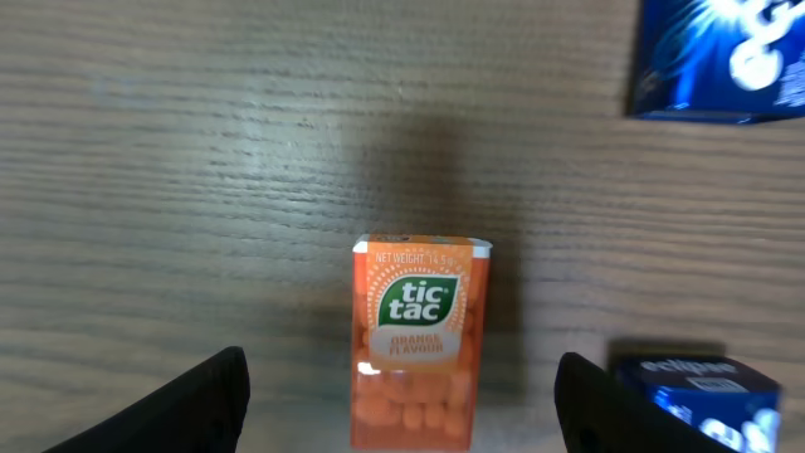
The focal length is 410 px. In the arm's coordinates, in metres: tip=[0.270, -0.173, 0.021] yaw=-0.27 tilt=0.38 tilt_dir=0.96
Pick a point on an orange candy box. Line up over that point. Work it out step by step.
Orange candy box: pixel (419, 302)
Where the gripper would land: (391, 352)
Gap right in the picture ~ 0.008 m
Gap up in the picture ~ 0.014 m
Picture right, in the arm's axes = (cos(yaw), sin(yaw)) = (cos(-0.27), sin(-0.27)) = (0.964, -0.267)
Picture up, in the arm's axes = (-sin(yaw), cos(yaw)) = (0.267, 0.964)
Move = gap right * picture right + gap up * picture up = 0.008 * (0.964, -0.267) + 0.014 * (0.267, 0.964) = (0.011, 0.011) m
New position = tip + move = (0.270, -0.173) + (0.011, 0.011) = (0.281, -0.162) m
Distance to move = sqrt(0.011**2 + 0.011**2) = 0.016 m
Lined up already (within 0.02 m)? 0.016 < 0.02, so yes
